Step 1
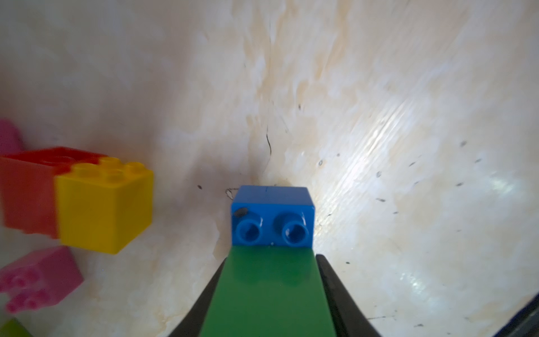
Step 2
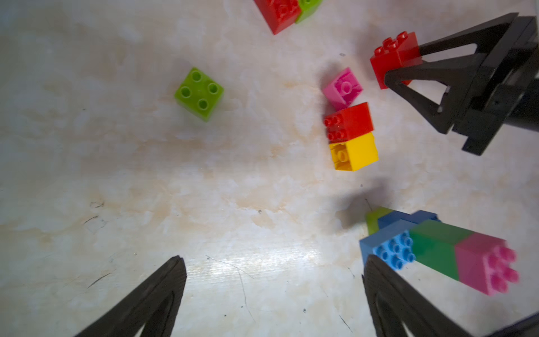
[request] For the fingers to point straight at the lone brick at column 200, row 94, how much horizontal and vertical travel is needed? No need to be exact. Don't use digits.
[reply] left six centimetres, then up six centimetres
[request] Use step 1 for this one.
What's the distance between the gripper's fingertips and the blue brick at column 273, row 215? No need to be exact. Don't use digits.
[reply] three centimetres
